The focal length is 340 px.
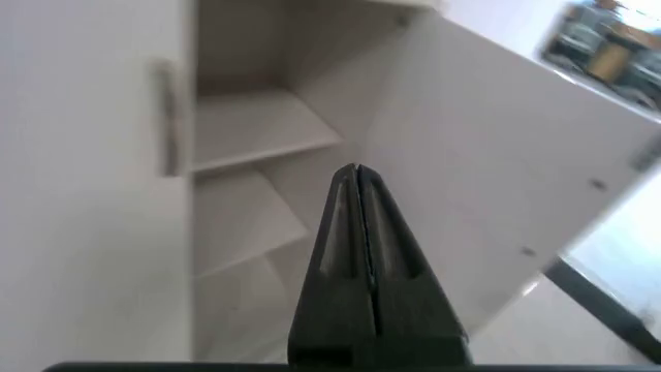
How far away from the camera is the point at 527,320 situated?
1.09 meters

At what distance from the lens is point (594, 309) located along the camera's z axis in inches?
48.00

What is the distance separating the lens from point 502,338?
3.335ft

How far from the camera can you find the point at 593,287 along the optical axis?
4.219 feet

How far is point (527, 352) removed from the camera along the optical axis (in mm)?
1003

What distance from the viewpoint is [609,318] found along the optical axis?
1.18 meters

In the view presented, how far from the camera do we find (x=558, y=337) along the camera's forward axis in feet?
3.54

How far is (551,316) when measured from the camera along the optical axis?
3.725 ft

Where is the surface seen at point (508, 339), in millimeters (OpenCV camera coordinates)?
(545, 452, 1020)

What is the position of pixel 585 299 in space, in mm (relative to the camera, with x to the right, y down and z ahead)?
(951, 403, 1245)

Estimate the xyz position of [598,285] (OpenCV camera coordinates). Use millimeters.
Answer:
(1033, 364, 1285)

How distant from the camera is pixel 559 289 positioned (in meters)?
1.25
